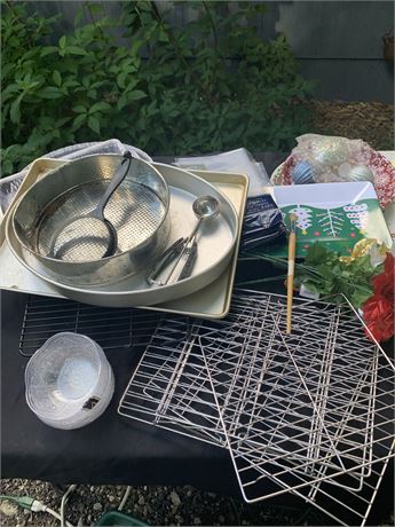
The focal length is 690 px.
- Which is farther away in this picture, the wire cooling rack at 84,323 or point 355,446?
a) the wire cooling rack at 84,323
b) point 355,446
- a) the wire cooling rack at 84,323
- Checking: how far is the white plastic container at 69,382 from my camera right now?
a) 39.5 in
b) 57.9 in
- a) 39.5 in
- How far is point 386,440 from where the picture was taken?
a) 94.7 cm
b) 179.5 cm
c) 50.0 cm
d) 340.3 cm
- a) 94.7 cm
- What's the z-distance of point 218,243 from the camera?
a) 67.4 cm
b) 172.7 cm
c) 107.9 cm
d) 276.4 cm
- c) 107.9 cm
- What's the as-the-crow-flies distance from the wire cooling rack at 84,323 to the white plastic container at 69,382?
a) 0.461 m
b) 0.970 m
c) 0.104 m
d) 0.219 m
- c) 0.104 m
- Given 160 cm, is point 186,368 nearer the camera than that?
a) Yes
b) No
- a) Yes
